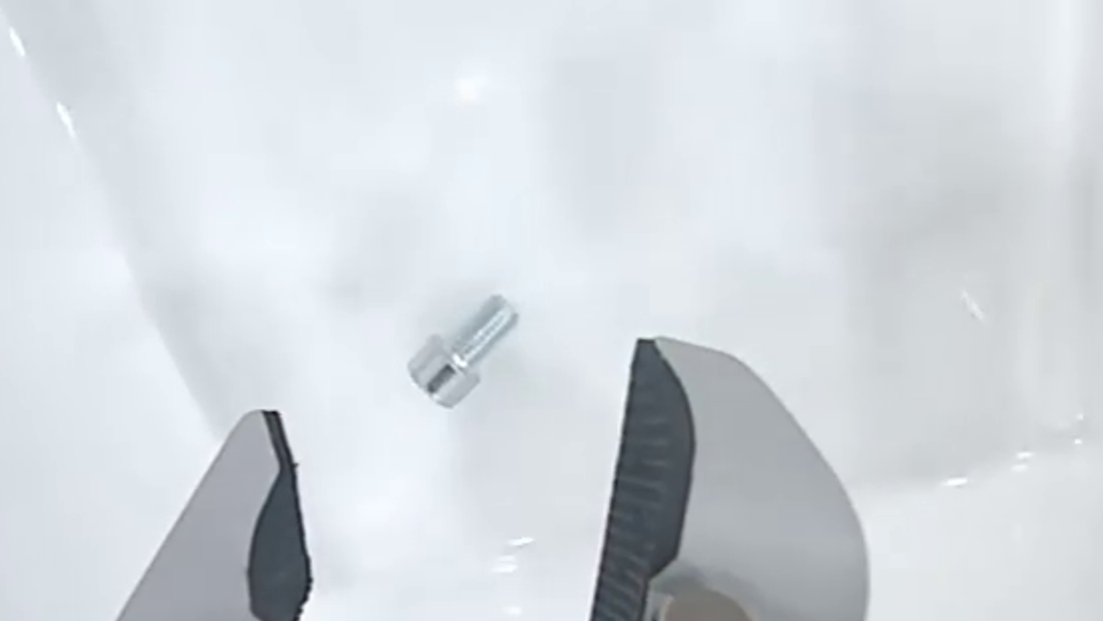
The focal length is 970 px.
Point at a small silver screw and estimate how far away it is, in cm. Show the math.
Location: (462, 350)
Edges: (424, 391), (512, 303)
Size in pixels = √((512 - 424)² + (391 - 303)²) = 124 px
True size ≈ 2.6 cm
Depth = focal length × true size / size in pixels = 970 × 2.6 / 124 = 20.3 cm
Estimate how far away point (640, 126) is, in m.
0.17
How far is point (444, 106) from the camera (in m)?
0.17
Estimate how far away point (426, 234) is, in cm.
18.8
